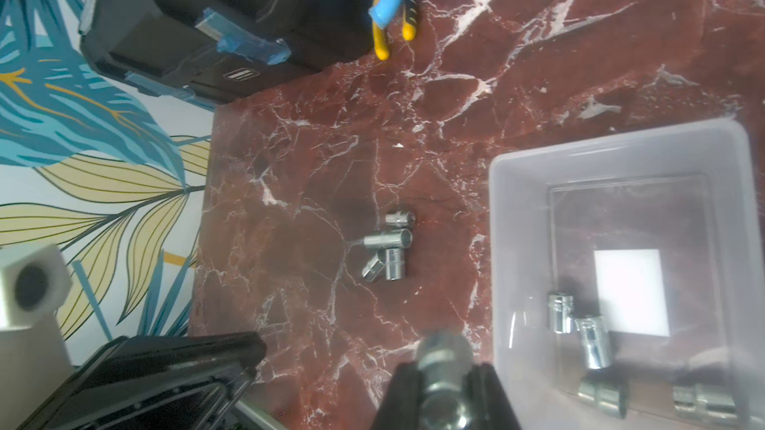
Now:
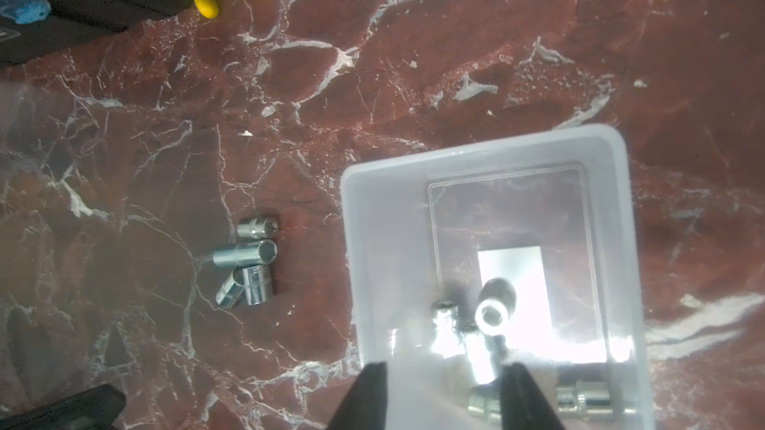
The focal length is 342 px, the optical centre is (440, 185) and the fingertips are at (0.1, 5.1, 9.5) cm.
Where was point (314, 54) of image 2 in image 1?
[459, 84]
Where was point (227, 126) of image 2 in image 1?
[385, 139]
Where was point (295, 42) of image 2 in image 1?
[445, 76]
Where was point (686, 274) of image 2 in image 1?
out of view
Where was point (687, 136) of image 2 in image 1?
out of view
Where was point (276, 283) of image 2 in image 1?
[408, 266]
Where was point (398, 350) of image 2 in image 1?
[514, 333]
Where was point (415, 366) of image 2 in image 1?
[526, 349]
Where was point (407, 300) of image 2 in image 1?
[524, 290]
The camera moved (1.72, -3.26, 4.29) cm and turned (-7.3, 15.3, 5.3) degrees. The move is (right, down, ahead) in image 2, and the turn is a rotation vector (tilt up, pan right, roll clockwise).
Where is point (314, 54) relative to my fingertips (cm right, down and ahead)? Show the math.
Same point in image 1: (459, 84)
Lens distortion: small
Corrected for the turn = (459, 84) rotated by (7.3, -15.3, -5.3) degrees = (353, 34)
Disparity in x = 353 - 314 = 39 px
Pixels from centre = 353 - 440 = -87 px
Depth = (focal length * move right - pixels from centre * move ahead) / disparity = (342 * 1.72 - (-87) * 4.29) / 39 = (588.24 - (-373.23)) / 39 = 961.47 / 39 = 24.7 cm
Right of the camera: about -9.1 cm
Down from the camera: about -8.8 cm
From the fingertips = (right, down, depth) - fingertips = (-9.1, -8.8, 24.7) - (0.1, 5.1, 9.5) = (-9.2, -13.9, 15.2) cm
If I closed now, would that point be between the fingertips? no
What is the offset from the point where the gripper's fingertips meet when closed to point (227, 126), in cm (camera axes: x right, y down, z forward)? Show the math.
Same point in image 1: (385, 139)
Lens distortion: small
Corrected for the turn = (385, 139) rotated by (7.3, -15.3, -5.3) degrees = (275, 98)
Disparity in x = 275 - 227 = 48 px
Pixels from centre = 275 - 440 = -165 px
Depth = (focal length * move right - pixels from centre * move ahead) / disparity = (342 * 1.72 - (-165) * 4.29) / 48 = (588.24 - (-707.85)) / 48 = 1296.09 / 48 = 27.0 cm
Right of the camera: about -16.7 cm
Down from the camera: about -4.4 cm
From the fingertips = (right, down, depth) - fingertips = (-16.7, -4.4, 27.0) - (0.1, 5.1, 9.5) = (-16.8, -9.5, 17.5) cm
If I closed now, would that point be between the fingertips? no
